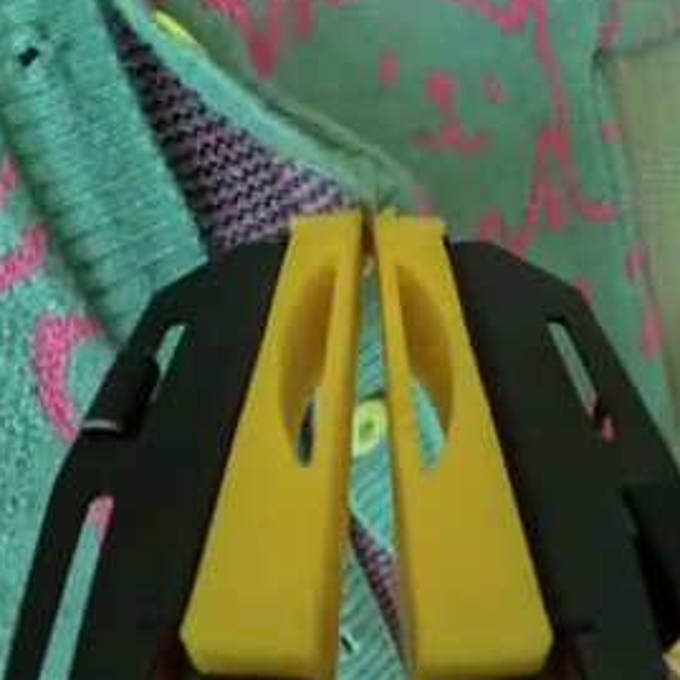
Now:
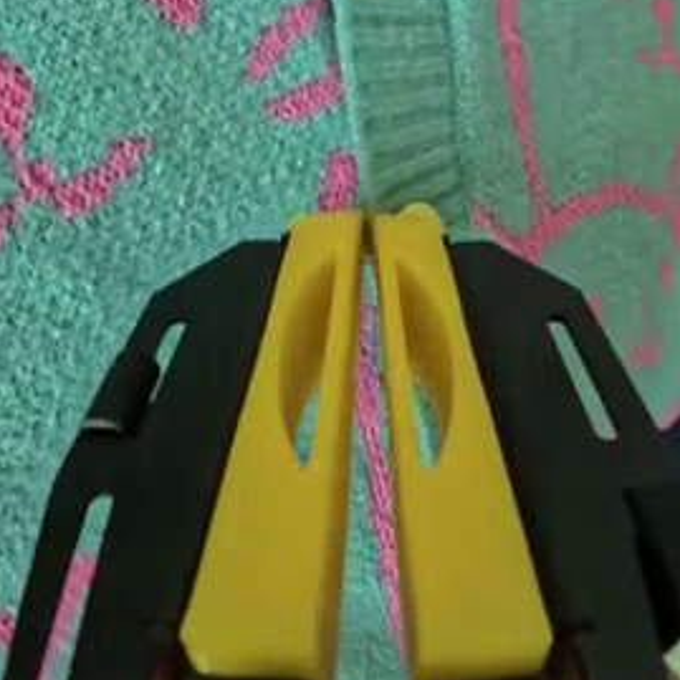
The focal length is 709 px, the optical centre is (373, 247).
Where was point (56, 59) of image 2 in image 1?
out of view
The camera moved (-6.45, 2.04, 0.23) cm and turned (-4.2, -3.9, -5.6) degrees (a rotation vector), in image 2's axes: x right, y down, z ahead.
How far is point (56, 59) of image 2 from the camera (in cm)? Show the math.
In image 1: out of view, so can't triangulate
Depth ≈ 13.0 cm
